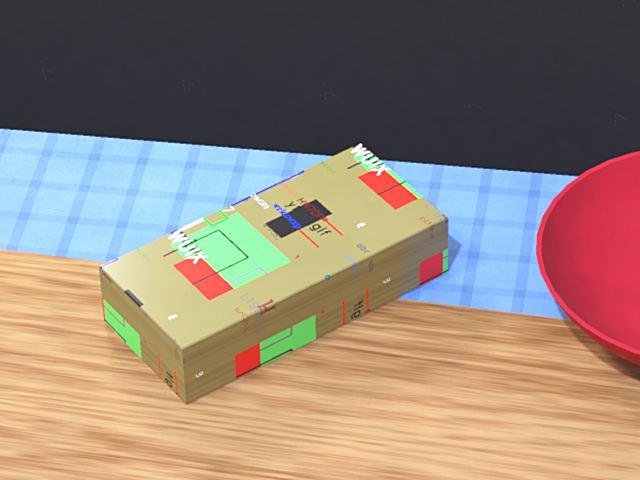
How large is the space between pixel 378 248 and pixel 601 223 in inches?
5.42

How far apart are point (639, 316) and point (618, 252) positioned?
49 mm

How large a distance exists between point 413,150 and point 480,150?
47 millimetres

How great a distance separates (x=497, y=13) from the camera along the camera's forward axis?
5.809 feet

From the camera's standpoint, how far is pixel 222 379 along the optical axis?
58.54 inches

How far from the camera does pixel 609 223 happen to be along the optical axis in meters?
1.556

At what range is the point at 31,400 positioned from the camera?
148.6 centimetres

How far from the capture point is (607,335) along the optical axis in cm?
149.8

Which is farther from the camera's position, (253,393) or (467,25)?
(467,25)

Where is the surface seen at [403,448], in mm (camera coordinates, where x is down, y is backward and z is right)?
(113, -1452, 45)

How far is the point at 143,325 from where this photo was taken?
1485 mm

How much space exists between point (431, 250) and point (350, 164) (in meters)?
0.075

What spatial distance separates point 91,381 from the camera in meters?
1.496

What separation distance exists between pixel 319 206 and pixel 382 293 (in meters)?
0.062

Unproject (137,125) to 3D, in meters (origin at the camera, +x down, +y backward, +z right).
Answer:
(-0.080, -1.882, -0.128)

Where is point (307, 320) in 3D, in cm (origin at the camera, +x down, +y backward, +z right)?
(4.5, -150.4, -0.7)

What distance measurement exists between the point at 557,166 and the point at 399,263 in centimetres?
34.9

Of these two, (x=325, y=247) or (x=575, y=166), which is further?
(x=575, y=166)

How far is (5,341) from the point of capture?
4.995ft

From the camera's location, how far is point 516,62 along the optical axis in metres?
1.795

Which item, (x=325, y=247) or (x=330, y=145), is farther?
(x=330, y=145)
